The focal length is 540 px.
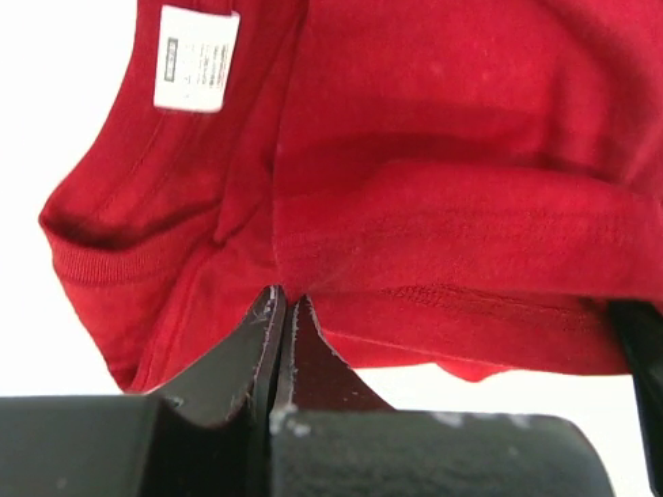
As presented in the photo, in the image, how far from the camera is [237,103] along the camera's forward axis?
0.521 feet

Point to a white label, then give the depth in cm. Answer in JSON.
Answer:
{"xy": [196, 59], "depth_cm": 14.1}

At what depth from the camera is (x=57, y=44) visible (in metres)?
0.14

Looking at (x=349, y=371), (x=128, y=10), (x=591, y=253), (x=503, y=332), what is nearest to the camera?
(x=349, y=371)

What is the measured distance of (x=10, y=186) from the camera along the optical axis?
0.538ft

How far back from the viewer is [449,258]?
0.520 ft

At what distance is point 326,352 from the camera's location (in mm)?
99

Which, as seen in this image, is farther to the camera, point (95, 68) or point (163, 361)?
point (163, 361)

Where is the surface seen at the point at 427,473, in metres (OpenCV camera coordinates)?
(0.006, 0.013, 0.032)

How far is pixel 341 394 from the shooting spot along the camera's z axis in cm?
7.9

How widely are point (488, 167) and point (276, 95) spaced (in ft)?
0.23

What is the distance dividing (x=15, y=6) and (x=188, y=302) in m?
0.11

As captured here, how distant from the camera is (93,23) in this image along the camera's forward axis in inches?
5.55

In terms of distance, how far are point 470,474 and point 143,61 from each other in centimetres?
14.4

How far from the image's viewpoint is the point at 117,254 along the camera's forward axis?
0.17 metres

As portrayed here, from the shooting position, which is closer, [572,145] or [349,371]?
[349,371]

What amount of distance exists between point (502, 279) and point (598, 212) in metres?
0.04

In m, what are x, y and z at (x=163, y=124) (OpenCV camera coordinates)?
(-0.050, -0.037, 0.155)
